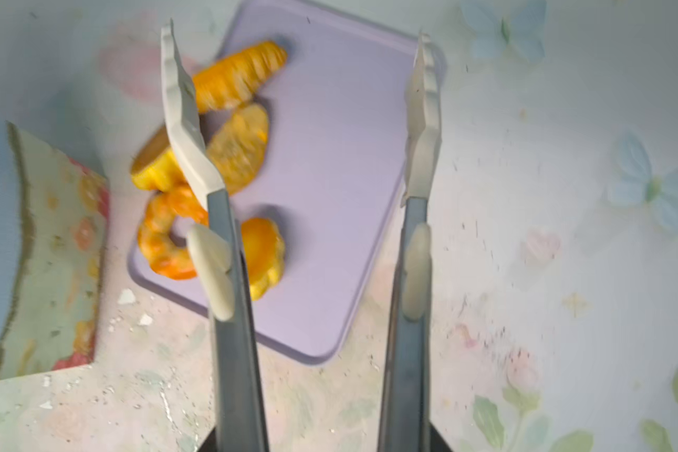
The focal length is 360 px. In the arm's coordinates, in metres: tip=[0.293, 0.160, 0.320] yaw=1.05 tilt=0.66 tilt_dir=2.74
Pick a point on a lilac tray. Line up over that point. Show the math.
Lilac tray: pixel (324, 187)
Going straight down, the gripper lands at: (337, 340)
Gap right in the picture ≈ -0.013 m
Gap up in the picture ≈ 0.165 m
Picture right, in the arm's axes = (cos(yaw), sin(yaw)) = (cos(1.05), sin(1.05)) = (0.498, 0.867)
Picture up, in the arm's axes = (-sin(yaw), cos(yaw)) = (-0.867, 0.498)
Move = gap right × picture right + gap up × picture up = -0.013 × (0.498, 0.867) + 0.165 × (-0.867, 0.498) = (-0.150, 0.071) m
New position = tip + move = (0.293, 0.160) + (-0.150, 0.071) = (0.143, 0.231) m
Length of the move = √((-0.150)² + 0.071²) = 0.166 m
Lined up to begin with (within 0.02 m)? 0.166 ≥ 0.02, so no
